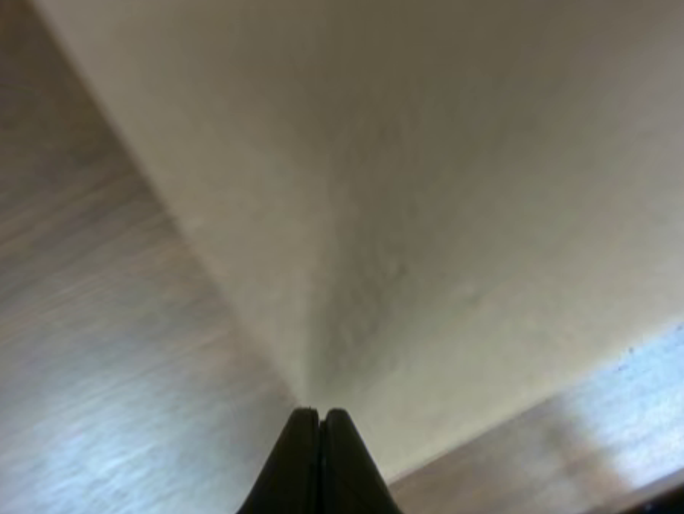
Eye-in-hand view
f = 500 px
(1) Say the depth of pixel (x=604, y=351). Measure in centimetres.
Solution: It's about 28.0 cm away.
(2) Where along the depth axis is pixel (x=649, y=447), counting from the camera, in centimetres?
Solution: I'd estimate 31.6 cm.
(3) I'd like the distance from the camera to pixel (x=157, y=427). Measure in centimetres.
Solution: 24.5 cm from the camera.
